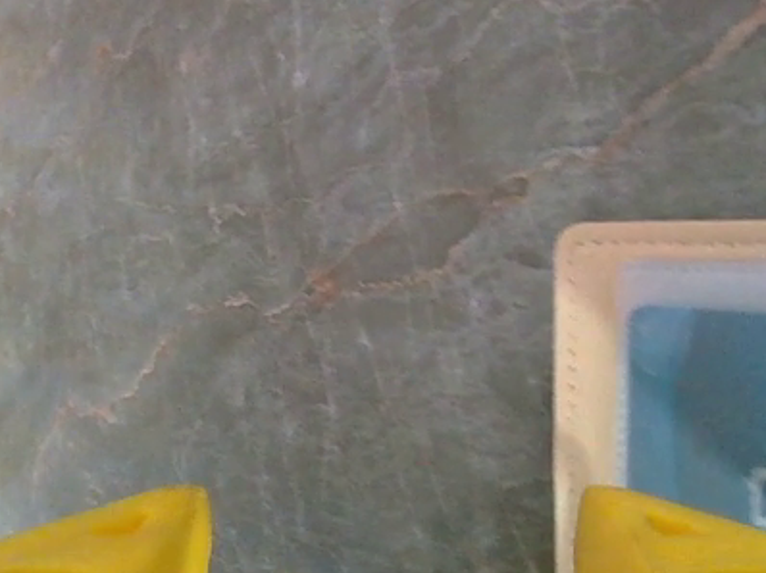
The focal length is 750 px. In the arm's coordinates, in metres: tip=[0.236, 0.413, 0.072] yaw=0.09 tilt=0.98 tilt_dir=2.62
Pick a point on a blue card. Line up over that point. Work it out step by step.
Blue card: at (759, 410)
Spot straight below the gripper: (614, 462)
Offset right in the picture ≈ 0.024 m
Offset up in the picture ≈ 0.012 m
Picture right, in the arm's axes = (cos(yaw), sin(yaw)) = (cos(0.09), sin(0.09)) = (0.996, 0.090)
Picture up, in the arm's axes = (-sin(yaw), cos(yaw)) = (-0.090, 0.996)
Move = offset right · picture right + offset up · picture up = 0.024 · (0.996, 0.090) + 0.012 · (-0.090, 0.996) = (0.023, 0.014) m
Goal = tip + move = (0.236, 0.413) + (0.023, 0.014) = (0.259, 0.427) m
Length of the move = √(0.023² + 0.014²) = 0.027 m
Already lined up (within 0.02 m)? 0.027 ≥ 0.02, so no
